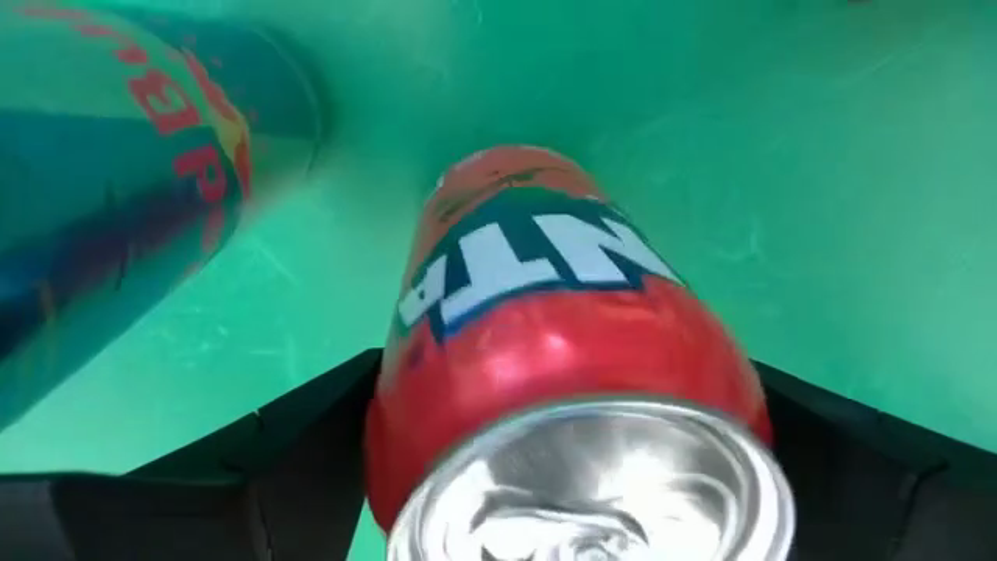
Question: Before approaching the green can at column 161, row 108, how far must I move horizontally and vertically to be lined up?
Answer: Move the gripper 7.4 cm left and 5.5 cm up.

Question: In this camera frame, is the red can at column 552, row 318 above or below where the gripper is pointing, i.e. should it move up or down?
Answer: Up, in the camera frame.

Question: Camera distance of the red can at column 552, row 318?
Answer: About 6.8 cm from the camera.

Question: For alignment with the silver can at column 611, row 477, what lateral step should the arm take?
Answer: Probably 0.4 cm right.

